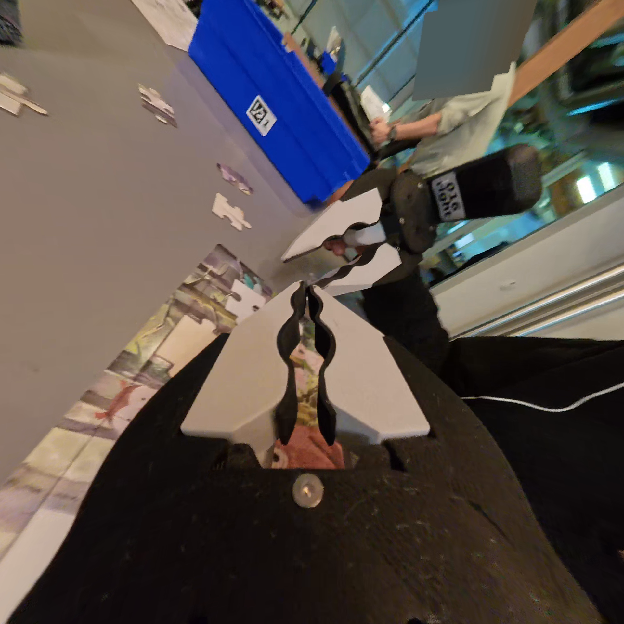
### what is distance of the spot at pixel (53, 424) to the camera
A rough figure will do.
Around 0.10 m

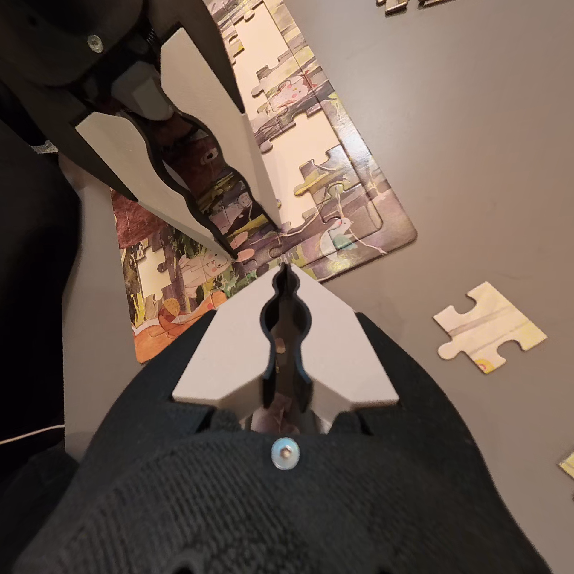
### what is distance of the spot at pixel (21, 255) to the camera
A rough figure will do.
Around 0.20 m

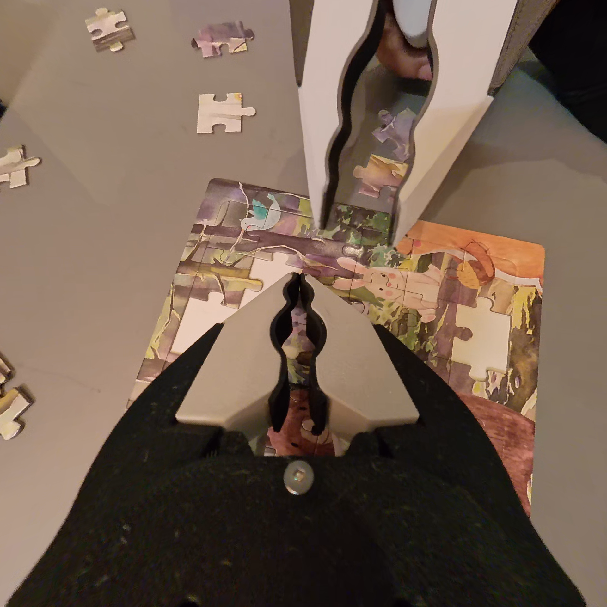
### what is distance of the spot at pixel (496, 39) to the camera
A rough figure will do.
Around 0.09 m

